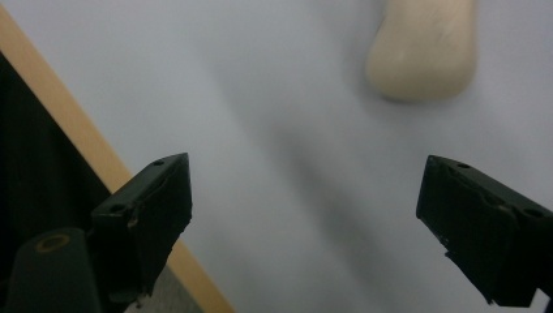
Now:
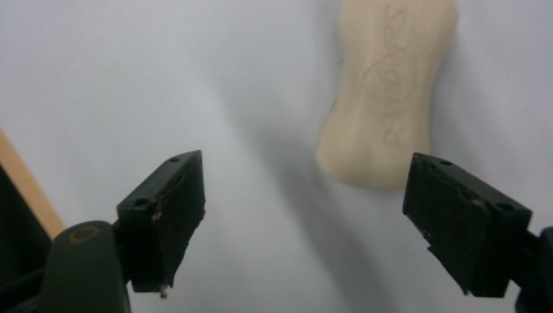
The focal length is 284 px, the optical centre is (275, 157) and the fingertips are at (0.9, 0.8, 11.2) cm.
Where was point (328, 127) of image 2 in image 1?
[375, 43]
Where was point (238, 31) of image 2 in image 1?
out of view
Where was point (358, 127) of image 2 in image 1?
[410, 31]
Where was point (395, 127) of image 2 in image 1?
[446, 31]
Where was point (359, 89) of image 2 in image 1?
out of view
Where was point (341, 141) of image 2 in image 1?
[391, 51]
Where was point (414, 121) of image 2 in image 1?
[464, 25]
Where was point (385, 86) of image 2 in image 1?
out of view
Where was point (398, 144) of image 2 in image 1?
[450, 46]
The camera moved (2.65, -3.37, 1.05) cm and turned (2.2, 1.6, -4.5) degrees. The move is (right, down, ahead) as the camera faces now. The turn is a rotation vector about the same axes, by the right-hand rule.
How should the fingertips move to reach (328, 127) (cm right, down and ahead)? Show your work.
Same point in image 1: (375, 43)
Lens distortion: small
Without the rotation = (375, 43) rotated by (-2.2, -1.6, 4.5) degrees = (373, 64)
Disparity in y = 64 − 127 = -63 px
Pixels from centre = 64 − 157 = -93 px
Depth = (focal length × move down − pixels from centre × move ahead) ÷ disparity = (284 × (-3.37) − (-93) × 1.05) ÷ (-63) = (-957.08 − (-97.65)) ÷ (-63) = -859.43 ÷ (-63) = 13.6 cm
Right of the camera = (x − centre x) × depth ÷ focal length = (328 − 275) × 13.6 ÷ 284 = 2.5 cm
Down from the camera = (y − centre y) × depth ÷ focal length = (127 − 157) × 13.6 ÷ 284 = -1.4 cm
From the fingertips = (right, down, depth) − fingertips = (2.5, -1.4, 13.6) − (0.9, 0.8, 11.2) = (1.6, -2.2, 2.4) cm
If I closed now, would that point be between the fingertips? no
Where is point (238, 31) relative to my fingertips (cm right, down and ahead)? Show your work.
Same point in image 1: out of view, so can't triangulate
Depth by eye ≈ 15.0 cm
Right of the camera = (x − centre x) × depth ÷ focal length = (238 − 275) × 15.0 ÷ 284 = -2.0 cm
Down from the camera = (y − centre y) × depth ÷ focal length = (31 − 157) × 15.0 ÷ 284 = -6.7 cm
From the fingertips = (right, down, depth) − fingertips = (-2.0, -6.7, 15.0) − (0.9, 0.8, 11.2) = (-2.9, -7.5, 3.8) cm
If I closed now, would that point be between the fingertips? no
